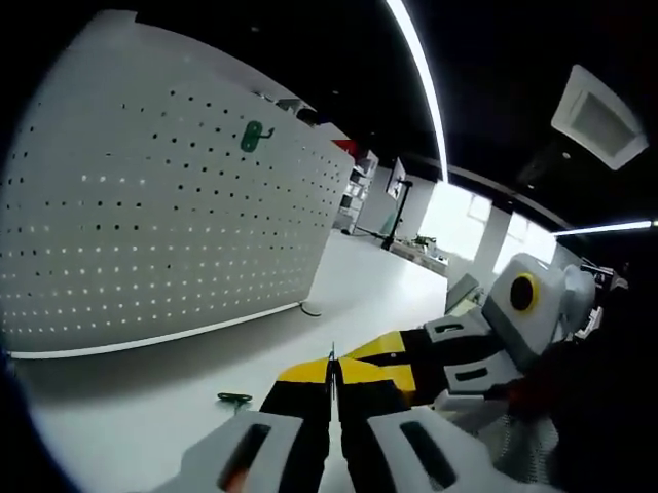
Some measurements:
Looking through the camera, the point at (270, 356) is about 32.3 centimeters away.
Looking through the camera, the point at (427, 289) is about 110.3 centimeters away.
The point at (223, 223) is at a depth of 27.4 centimeters.
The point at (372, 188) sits 535.0 centimeters from the camera.
